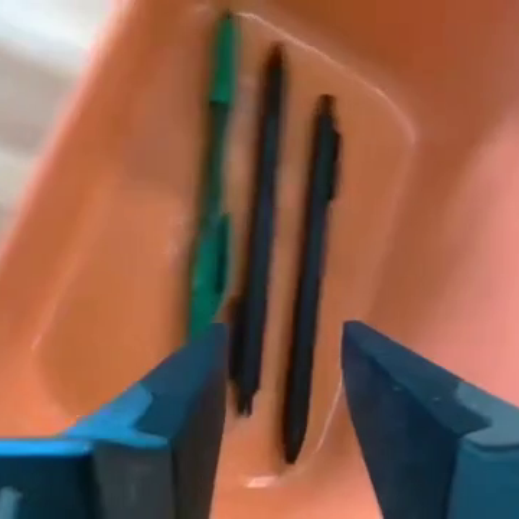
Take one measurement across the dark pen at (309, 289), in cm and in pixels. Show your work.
Real size ≈ 15.0 cm
Edge pixels: (291, 462), (331, 96)
Apparent size = sqrt((331 - 291)^2 + (462 - 96)^2) = 368 px
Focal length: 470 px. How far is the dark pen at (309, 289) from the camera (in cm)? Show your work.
Depth = focal length * real size / apparent size = 470 * 15.0 / 368 = 19.2 cm
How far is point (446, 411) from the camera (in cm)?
6.5
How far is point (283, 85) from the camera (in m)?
0.193
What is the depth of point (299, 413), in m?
0.181
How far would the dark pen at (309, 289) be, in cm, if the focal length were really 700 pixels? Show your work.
Depth = focal length * real size / apparent size = 700 * 15.0 / 368 = 28.5 cm
